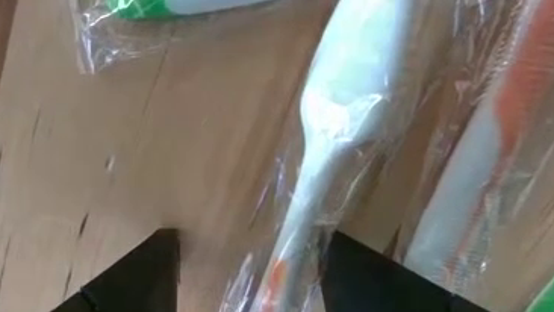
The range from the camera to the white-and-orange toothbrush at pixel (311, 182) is 3.5 in.
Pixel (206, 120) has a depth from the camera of 3.6 in.
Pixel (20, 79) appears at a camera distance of 3.3 in.
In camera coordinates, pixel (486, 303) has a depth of 4.5 in.
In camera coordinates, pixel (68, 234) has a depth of 3.8 in.
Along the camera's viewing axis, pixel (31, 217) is 3.7 in out.
